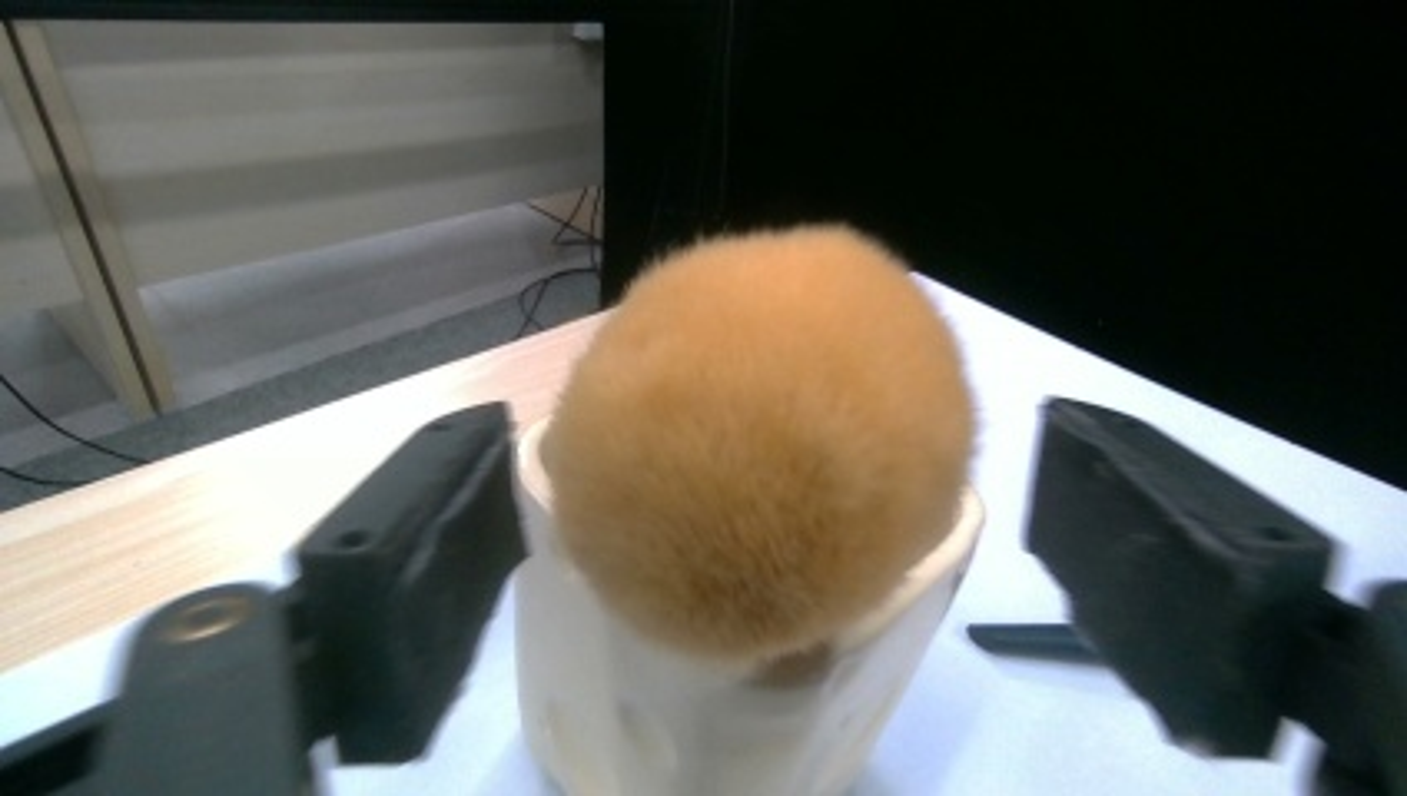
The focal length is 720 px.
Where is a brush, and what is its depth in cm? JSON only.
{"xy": [758, 439], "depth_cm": 5.8}
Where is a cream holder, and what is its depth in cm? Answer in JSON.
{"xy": [652, 721], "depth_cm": 13.1}
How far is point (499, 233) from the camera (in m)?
1.754
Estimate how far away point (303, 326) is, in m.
1.501
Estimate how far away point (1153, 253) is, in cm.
75.9
